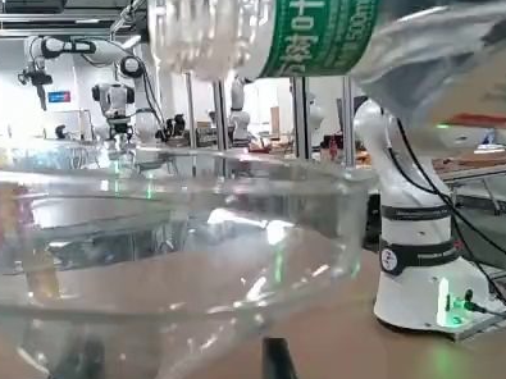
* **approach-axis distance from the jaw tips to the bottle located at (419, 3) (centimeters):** 6.5
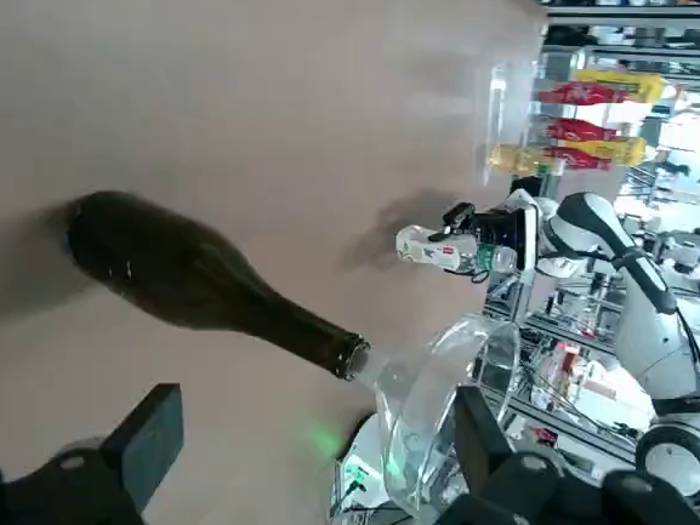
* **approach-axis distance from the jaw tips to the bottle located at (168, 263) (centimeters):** 20.2
